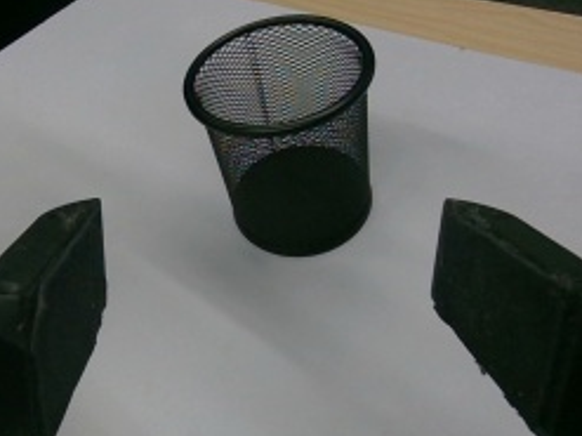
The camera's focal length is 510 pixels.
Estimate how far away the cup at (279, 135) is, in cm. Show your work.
Actual span ≈ 12.6 cm
Opposite edges: (279, 17), (279, 253)
Span in pixels = 253 - 17 = 236 px
Depth = focal length · actual span / span in pixels = 510 · 12.6 / 236 = 27.2 cm
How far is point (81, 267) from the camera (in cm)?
8.3
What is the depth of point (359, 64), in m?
0.243
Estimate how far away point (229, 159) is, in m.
0.245
